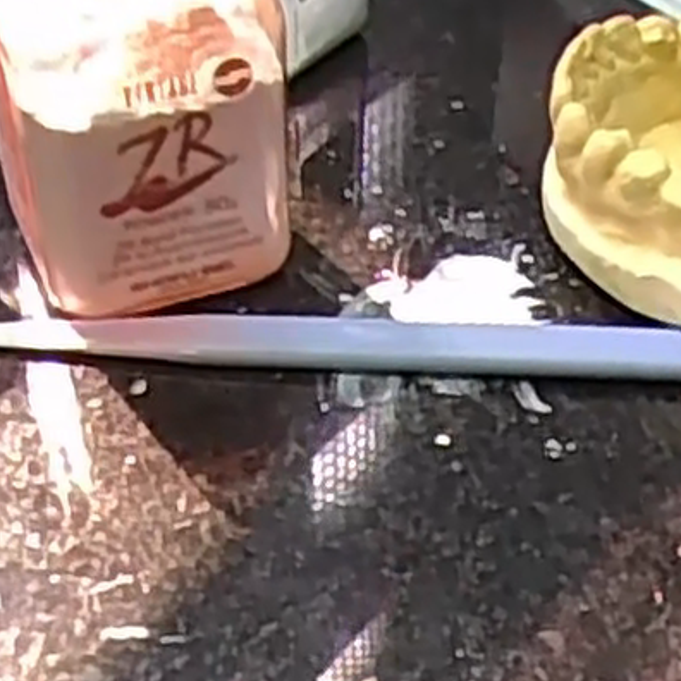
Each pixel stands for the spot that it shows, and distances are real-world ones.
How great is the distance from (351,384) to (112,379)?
0.120ft

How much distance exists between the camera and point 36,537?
168 mm

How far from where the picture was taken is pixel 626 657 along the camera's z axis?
0.507 ft

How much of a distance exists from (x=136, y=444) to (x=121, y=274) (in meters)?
0.028

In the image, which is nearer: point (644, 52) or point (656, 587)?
point (656, 587)

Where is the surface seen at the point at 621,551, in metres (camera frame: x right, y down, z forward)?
(0.038, 0.029, 0.168)

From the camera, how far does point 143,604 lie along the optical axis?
0.160 m

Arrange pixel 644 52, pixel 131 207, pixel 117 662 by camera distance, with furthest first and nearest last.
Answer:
pixel 644 52 > pixel 131 207 > pixel 117 662

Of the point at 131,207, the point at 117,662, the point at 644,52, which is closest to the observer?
the point at 117,662

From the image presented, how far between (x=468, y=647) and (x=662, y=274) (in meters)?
0.071

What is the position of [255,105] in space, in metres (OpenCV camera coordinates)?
(-0.013, -0.034, 0.187)

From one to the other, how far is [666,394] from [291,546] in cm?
6.4

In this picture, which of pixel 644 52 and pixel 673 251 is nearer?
pixel 673 251

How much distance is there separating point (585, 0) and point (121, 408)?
17.9 centimetres

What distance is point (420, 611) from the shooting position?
16.0 cm

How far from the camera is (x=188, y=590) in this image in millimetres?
162

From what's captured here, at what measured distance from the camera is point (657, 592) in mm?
162

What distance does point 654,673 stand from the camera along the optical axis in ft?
0.501

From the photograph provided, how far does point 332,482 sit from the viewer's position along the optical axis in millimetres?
177

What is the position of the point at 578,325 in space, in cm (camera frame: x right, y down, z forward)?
(3.7, -0.2, 19.6)

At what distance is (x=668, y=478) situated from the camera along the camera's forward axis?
178mm

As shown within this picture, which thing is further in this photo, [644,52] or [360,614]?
[644,52]
